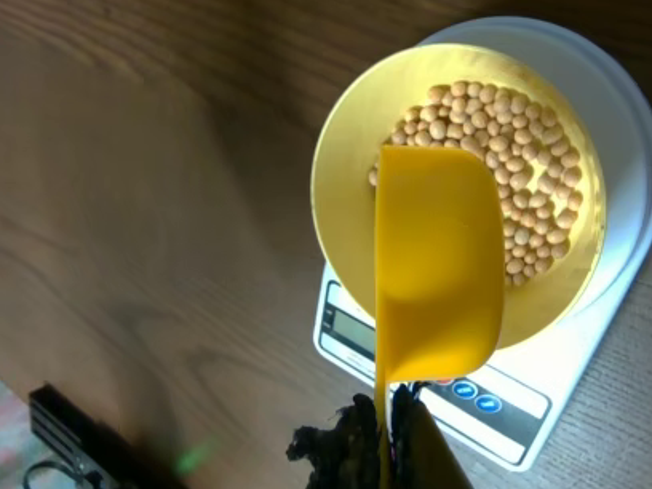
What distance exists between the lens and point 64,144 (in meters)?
0.483

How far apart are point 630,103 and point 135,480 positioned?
541 millimetres

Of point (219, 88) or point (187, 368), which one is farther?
point (187, 368)

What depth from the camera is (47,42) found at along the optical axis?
46.1 centimetres

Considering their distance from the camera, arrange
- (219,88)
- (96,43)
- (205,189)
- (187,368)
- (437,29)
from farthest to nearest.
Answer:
(187,368) → (96,43) → (205,189) → (219,88) → (437,29)

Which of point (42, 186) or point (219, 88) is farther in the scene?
point (42, 186)

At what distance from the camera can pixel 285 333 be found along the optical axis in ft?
1.239

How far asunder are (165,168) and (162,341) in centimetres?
15.6

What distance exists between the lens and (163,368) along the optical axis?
47.8cm

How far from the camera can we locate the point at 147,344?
483mm

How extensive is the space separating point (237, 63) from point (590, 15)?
0.701 ft

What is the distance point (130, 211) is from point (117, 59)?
0.120 m

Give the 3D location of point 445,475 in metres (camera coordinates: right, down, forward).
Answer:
(0.015, 0.029, 0.063)

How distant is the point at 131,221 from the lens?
452 mm

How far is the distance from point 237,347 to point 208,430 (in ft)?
0.337

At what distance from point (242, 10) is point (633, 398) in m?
0.316

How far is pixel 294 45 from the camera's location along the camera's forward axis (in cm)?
31.5

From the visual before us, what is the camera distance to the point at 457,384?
11.09 inches

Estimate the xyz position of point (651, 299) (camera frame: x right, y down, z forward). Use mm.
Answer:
(153, 26, 231)

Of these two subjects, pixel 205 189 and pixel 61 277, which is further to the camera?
pixel 61 277

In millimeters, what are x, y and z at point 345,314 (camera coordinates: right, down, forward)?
(13, 43, 316)

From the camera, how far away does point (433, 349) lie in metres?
0.092

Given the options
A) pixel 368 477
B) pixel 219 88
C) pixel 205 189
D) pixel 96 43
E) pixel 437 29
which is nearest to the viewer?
pixel 368 477
